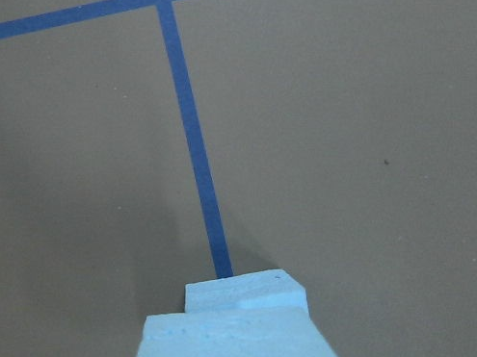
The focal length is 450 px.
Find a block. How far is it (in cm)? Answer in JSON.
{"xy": [275, 340], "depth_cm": 14.3}
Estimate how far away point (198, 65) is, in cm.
28.1
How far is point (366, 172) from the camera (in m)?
0.28
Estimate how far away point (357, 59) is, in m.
0.28
